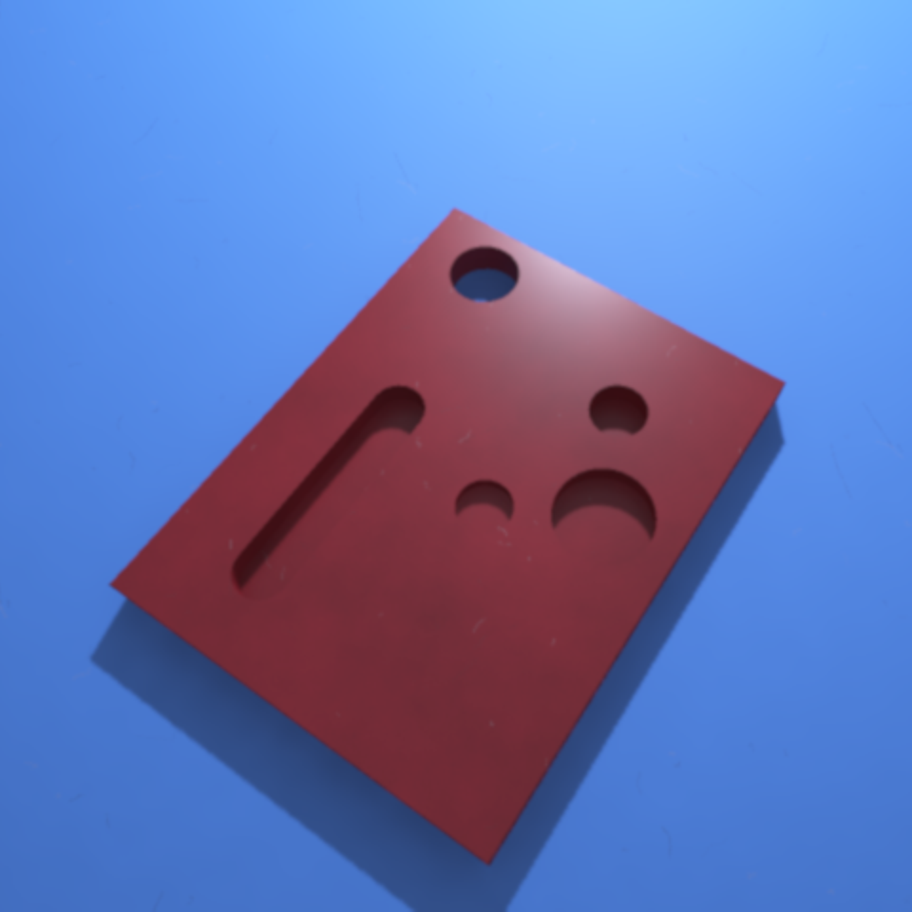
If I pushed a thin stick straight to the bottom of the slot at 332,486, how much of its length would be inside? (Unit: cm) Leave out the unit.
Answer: 1.1
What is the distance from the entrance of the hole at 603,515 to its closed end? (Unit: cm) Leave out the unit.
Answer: 0.9
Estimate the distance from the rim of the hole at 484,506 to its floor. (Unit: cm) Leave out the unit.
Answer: 0.6
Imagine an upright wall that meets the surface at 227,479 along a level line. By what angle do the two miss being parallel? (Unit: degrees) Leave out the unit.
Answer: 90
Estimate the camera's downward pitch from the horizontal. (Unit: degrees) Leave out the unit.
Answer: 63
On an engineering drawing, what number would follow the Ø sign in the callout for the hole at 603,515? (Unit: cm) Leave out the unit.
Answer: 4.1
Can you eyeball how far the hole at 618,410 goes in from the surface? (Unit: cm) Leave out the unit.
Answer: 1.2
